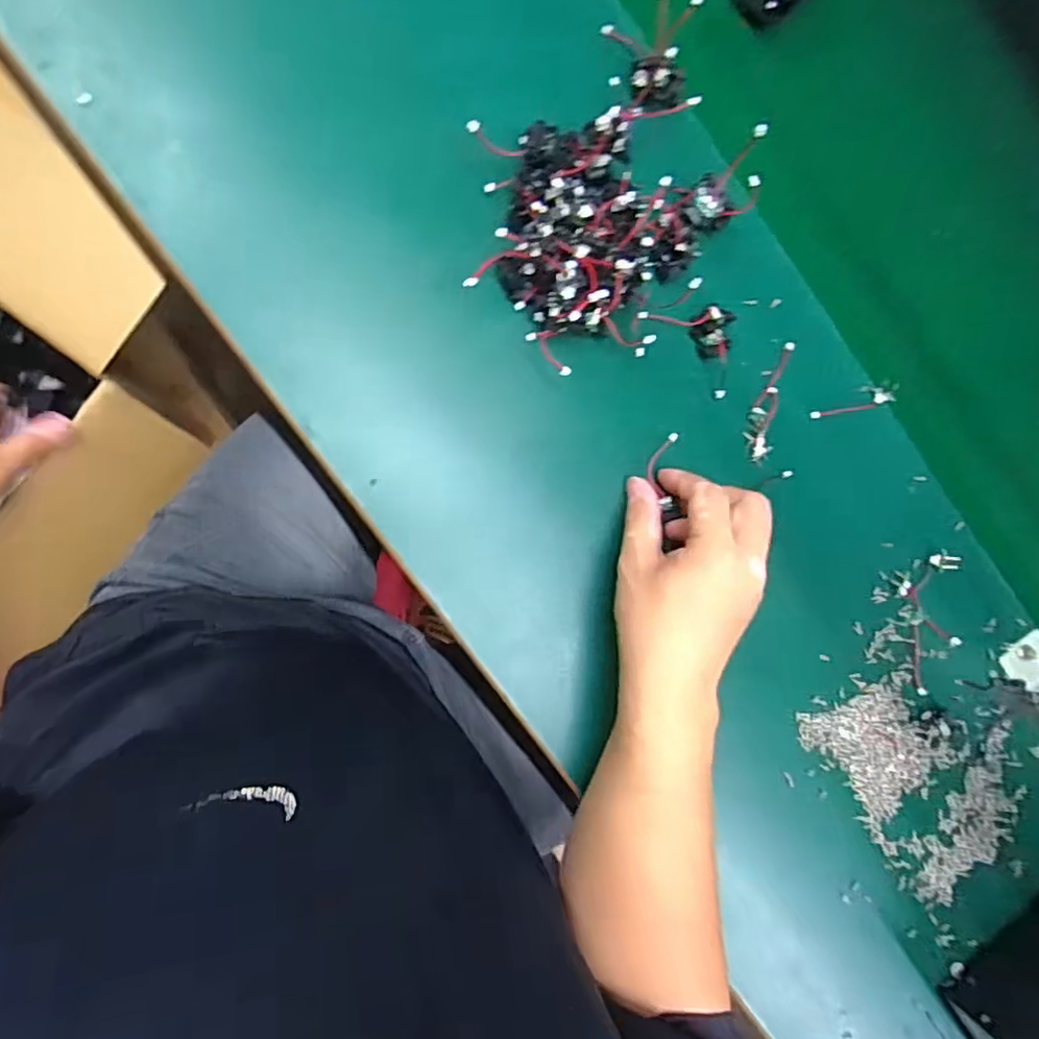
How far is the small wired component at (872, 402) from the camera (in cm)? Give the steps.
Edges: (808, 412), (895, 392)
Physical size ≈ 6.3 cm
Size in the image = sqrt((895 - 808)^2 + (412 - 392)^2) = 89 px
Focal length ≈ 620 px
Depth = focal length * physical size / size in the image = 620 * 6.3 / 89 = 43.9 cm
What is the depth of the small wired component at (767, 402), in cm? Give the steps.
Edges: (787, 341), (757, 463)
Physical size ≈ 8.7 cm
Size in the image = sqrt((787 - 757)^2 + (463 - 341)^2) = 126 px
Depth = focal length * physical size / size in the image = 620 * 8.7 / 126 = 42.8 cm
